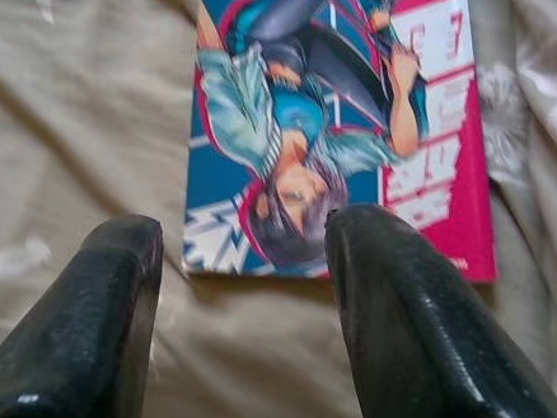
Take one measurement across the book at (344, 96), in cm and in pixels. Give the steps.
Actual size ≈ 15.2 cm
Opposite edges: (193, 94), (477, 98)
Size in the image = √((477 − 193)² + (98 − 94)²) = 284 px
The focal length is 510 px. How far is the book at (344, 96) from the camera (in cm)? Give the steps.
Distance = focal length × actual size ÷ size in the image = 510 × 15.2 ÷ 284 = 27.3 cm
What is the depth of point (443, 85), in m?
0.272
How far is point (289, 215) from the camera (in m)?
0.261
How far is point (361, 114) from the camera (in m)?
0.272
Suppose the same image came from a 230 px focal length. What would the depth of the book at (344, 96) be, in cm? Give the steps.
Distance = focal length × actual size ÷ size in the image = 230 × 15.2 ÷ 284 = 12.3 cm
